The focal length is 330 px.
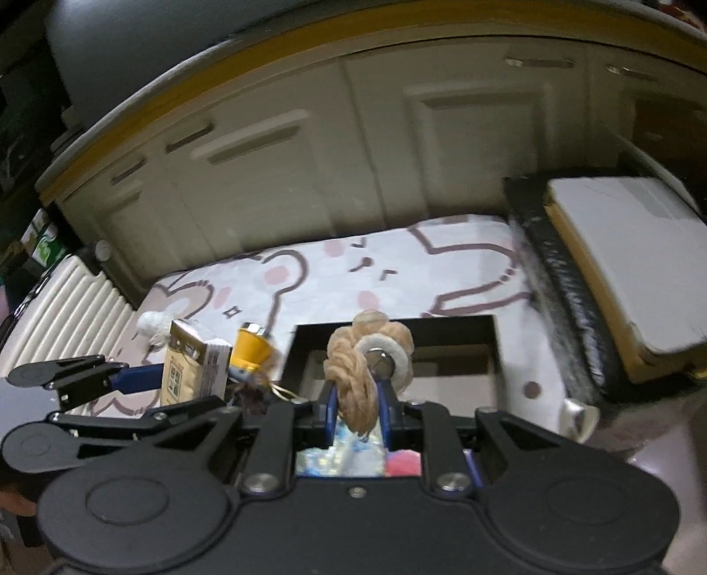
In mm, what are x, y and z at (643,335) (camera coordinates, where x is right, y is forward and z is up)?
(201, 169, -20)

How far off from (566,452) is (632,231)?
0.30m

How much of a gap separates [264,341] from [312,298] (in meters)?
0.11

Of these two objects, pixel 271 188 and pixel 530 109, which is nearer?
pixel 530 109

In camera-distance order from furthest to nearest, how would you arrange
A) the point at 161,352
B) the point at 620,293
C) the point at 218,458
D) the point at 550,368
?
the point at 161,352, the point at 550,368, the point at 620,293, the point at 218,458

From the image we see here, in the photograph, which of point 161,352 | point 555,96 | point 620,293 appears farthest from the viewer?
point 161,352

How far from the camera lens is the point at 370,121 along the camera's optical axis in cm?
40.6

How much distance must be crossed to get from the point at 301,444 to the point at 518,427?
2.34 inches

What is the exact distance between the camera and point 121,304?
573 millimetres

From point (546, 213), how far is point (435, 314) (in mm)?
187

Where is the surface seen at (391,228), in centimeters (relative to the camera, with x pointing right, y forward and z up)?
(5.2, 53.8, 13.0)

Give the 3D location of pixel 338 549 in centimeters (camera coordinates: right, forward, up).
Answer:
(-0.3, 4.0, -3.7)

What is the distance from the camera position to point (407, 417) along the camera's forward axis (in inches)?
3.54

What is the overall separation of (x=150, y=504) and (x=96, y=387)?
17.9 cm

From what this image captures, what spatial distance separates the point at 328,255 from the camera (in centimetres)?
50.5

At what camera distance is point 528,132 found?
383 millimetres

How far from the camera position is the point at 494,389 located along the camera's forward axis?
289 mm

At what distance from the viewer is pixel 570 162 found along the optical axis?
402 millimetres

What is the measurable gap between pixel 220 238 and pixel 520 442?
61.2cm

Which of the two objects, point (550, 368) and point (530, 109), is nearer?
point (550, 368)

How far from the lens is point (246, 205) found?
1.712 ft

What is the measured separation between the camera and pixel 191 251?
0.60 meters
